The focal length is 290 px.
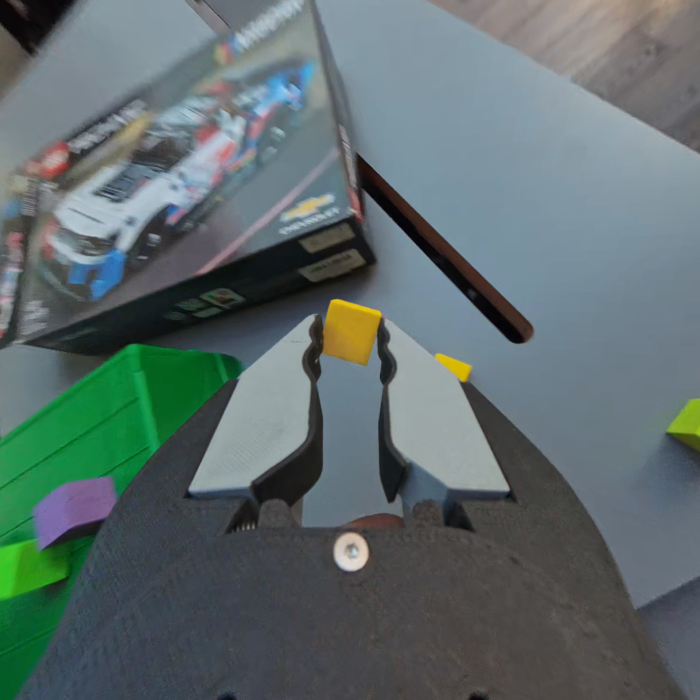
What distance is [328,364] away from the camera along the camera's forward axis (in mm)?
267

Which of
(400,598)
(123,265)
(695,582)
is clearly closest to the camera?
(400,598)

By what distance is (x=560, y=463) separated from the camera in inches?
7.68

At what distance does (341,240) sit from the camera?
0.224m

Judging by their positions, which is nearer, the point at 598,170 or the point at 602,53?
the point at 598,170

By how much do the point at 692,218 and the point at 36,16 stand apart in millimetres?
2383

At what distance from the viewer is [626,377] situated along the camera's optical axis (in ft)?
0.632

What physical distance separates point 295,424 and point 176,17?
73.3 centimetres

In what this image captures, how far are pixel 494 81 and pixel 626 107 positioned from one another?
110.9cm

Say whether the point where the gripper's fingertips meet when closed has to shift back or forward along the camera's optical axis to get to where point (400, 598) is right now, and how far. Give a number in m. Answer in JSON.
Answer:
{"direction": "back", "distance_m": 0.108}

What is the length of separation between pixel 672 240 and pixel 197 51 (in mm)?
457

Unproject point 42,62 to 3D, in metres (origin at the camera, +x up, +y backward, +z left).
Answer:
(0.606, -0.619, 0.648)

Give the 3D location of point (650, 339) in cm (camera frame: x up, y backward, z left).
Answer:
(0.7, -19.3, -19.7)

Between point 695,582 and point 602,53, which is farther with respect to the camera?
point 602,53

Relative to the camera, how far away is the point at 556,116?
24.3 centimetres

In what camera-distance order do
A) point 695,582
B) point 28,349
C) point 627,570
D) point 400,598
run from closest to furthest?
1. point 400,598
2. point 627,570
3. point 695,582
4. point 28,349

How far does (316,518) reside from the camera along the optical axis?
242 mm

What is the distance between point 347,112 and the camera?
314mm

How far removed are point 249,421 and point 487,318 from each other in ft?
0.693

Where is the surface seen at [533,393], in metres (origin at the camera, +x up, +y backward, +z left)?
(-0.031, -0.208, -0.131)

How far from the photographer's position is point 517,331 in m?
0.227

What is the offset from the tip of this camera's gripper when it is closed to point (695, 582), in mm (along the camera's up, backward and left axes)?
(-171, -46, -234)

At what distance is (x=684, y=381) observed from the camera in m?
0.183

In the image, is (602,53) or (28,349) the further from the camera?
(602,53)

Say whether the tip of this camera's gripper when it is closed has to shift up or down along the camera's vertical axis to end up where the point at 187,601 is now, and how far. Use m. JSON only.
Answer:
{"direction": "down", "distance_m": 0.052}

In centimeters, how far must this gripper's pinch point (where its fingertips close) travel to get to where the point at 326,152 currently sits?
15.1

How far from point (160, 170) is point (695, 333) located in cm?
45.2
